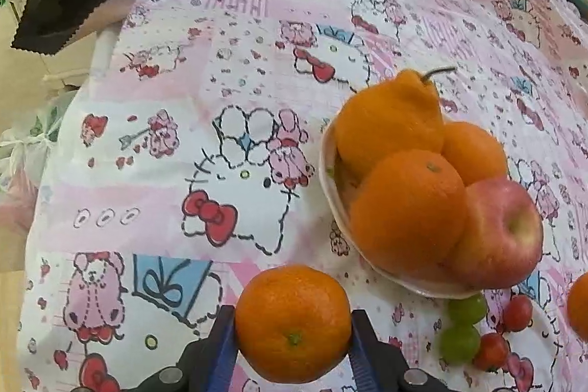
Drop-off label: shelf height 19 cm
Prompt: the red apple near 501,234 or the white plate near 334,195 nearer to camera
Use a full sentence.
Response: Between the red apple near 501,234 and the white plate near 334,195, the lens is nearest to the red apple.

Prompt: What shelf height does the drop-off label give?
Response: 19 cm

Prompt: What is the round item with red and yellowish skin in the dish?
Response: It is an apple.

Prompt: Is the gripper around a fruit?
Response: Yes, it is.

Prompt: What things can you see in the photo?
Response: There are several orange citrus fruits, an apple, some green and red grapes, a white dish and a cartoon-patterned tablecloth.

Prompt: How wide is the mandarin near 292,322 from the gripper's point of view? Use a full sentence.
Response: The mandarin near 292,322 is approximately 0.040 meters in width.

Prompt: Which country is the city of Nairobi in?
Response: Kenya

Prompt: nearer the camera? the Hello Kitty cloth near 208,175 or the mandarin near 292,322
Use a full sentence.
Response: Measured from the camera, the closer of the Hello Kitty cloth near 208,175 and the mandarin near 292,322 is the mandarin.

